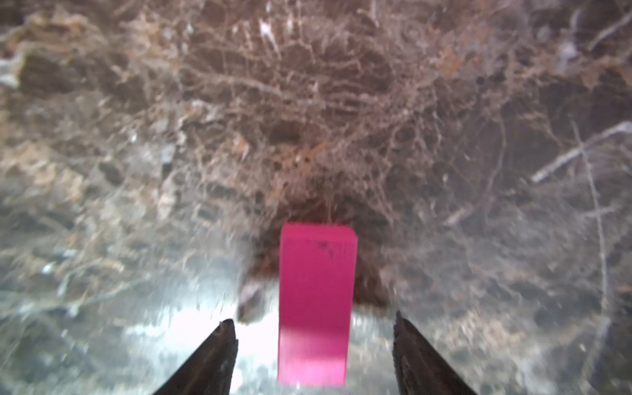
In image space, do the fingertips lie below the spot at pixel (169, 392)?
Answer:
no
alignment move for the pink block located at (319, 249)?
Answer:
2 millimetres right; 38 millimetres up
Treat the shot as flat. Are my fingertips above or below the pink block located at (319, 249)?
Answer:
below
